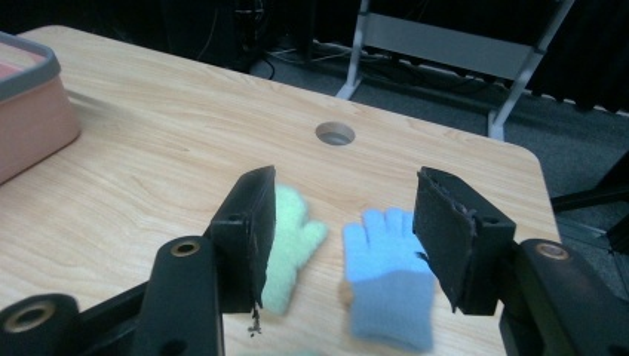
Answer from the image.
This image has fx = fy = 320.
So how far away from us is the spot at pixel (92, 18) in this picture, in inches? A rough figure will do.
It's roughly 55 in from the lens.

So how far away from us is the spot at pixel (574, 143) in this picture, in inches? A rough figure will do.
It's roughly 61 in from the lens.

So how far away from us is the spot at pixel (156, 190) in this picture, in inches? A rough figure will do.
It's roughly 12 in from the lens.

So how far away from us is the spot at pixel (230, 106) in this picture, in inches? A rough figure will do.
It's roughly 17 in from the lens.

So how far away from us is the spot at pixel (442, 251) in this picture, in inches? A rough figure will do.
It's roughly 3 in from the lens.

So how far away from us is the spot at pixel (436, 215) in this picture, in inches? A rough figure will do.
It's roughly 3 in from the lens.

